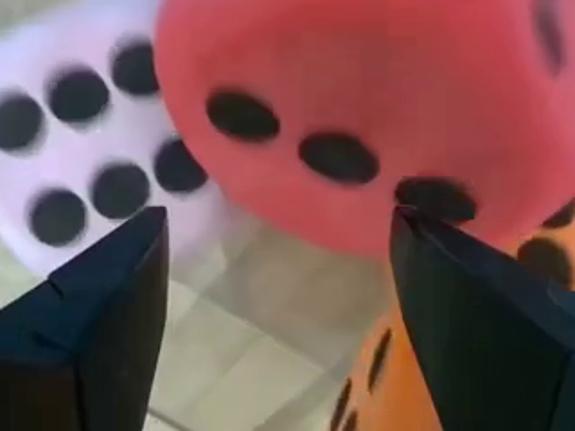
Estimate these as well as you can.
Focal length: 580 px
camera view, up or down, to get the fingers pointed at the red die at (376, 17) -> Up
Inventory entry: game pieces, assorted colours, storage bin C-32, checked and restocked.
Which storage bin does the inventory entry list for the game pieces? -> The game pieces are listed in storage bin C-32.
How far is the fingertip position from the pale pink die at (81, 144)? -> 7.9 cm
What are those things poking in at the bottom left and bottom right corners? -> They are the dark fingers of a gripper.
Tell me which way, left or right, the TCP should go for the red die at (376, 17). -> Right
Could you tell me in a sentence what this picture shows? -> A blurry close-up shows white, red and orange dice with black pips on a pale surface, with two dark gripper fingers in front.
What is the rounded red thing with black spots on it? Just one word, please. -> Die
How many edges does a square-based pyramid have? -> Eight edges
